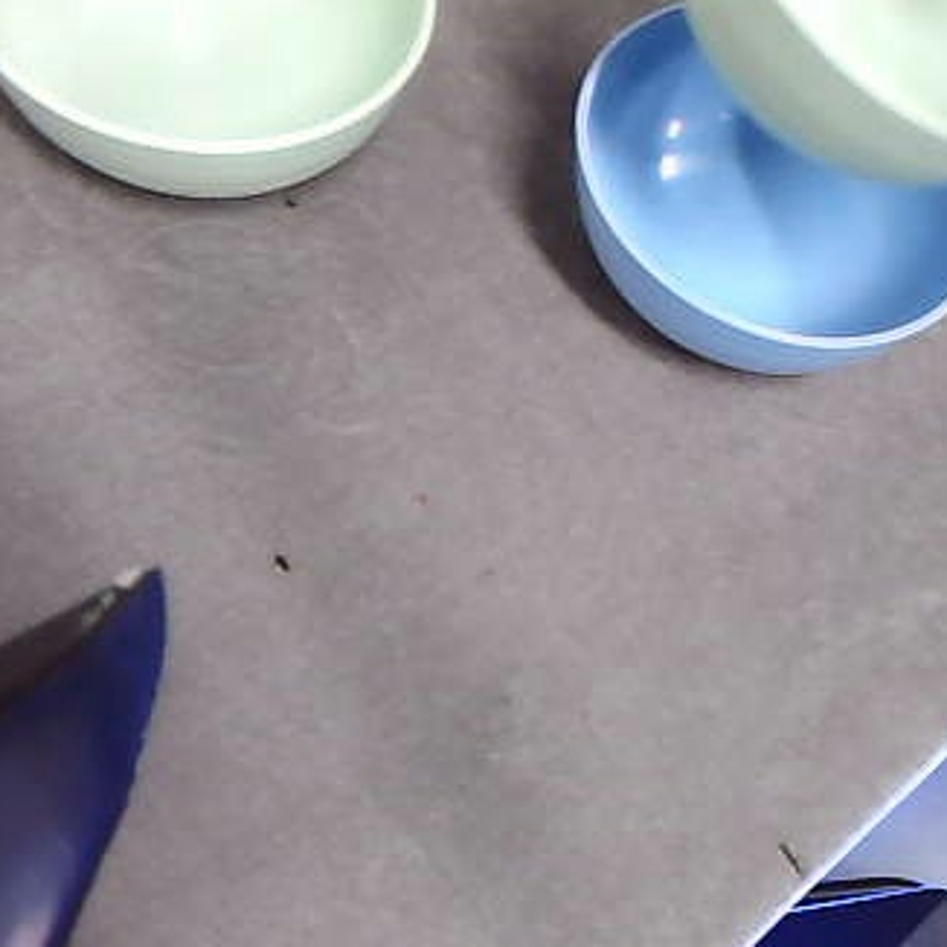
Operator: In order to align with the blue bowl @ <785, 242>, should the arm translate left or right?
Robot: right
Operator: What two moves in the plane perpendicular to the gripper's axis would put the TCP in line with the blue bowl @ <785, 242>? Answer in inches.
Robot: right: 2.3, then down: 2.1
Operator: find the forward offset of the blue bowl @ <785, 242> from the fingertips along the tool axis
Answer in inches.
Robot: 12.7
